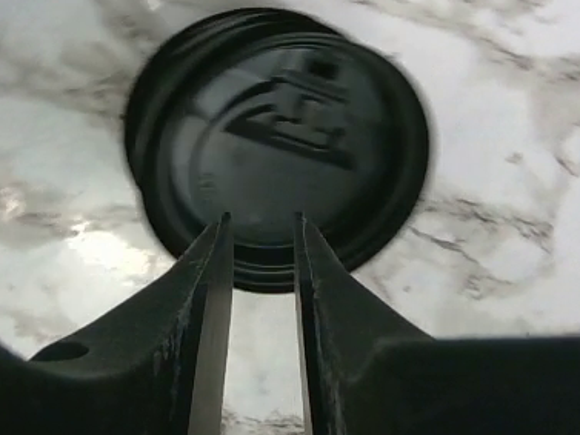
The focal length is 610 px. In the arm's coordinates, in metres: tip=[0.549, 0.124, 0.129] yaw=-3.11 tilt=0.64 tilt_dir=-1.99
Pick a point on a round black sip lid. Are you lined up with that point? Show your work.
Round black sip lid: at (263, 119)
Going straight down, the gripper lands at: (217, 167)
Gap right in the image ≈ 0.015 m
Gap up in the image ≈ 0.016 m
Image right, in the arm's axes = (cos(yaw), sin(yaw)) = (cos(-3.11), sin(-3.11)) = (-1.000, -0.032)
Image up, in the arm's axes = (-sin(yaw), cos(yaw)) = (0.032, -1.000)
Move = gap right × image right + gap up × image up = 0.015 × (-1.000, -0.032) + 0.016 × (0.032, -1.000) = (-0.014, -0.016) m
Target = tip + move = (0.549, 0.124) + (-0.014, -0.016) = (0.535, 0.108) m
Length of the move = √((-0.014)² + (-0.016)²) = 0.021 m
Lined up (within 0.02 m)? 0.021 ≥ 0.02, so no
